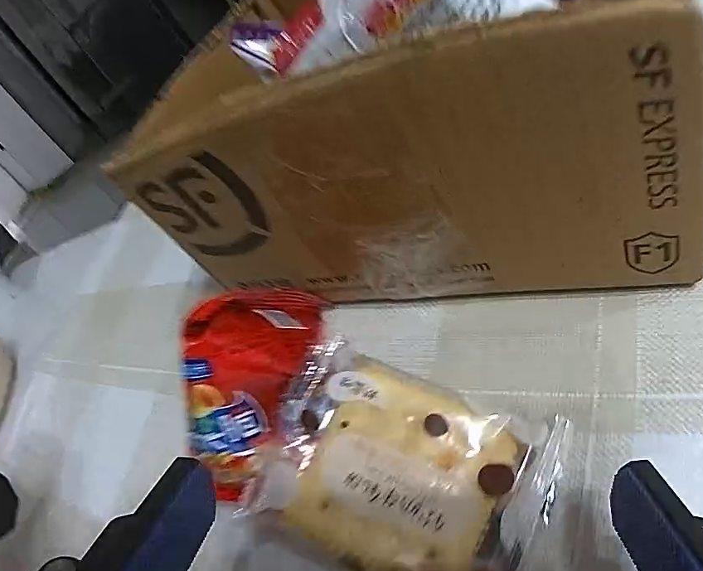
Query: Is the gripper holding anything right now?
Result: No, its dark fingers are apart with nothing clearly held between them.
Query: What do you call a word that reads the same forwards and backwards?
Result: A palindrome
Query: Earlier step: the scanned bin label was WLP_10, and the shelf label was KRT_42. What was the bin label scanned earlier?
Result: WLP_10
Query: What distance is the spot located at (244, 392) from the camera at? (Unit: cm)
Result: From the look of it, the spot located at (244, 392) is 15.8 centimeters from the camera.
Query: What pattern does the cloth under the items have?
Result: It has a pale checked pattern in white and beige.
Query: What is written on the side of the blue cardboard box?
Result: The box is brown; it says SF EXPRESS.
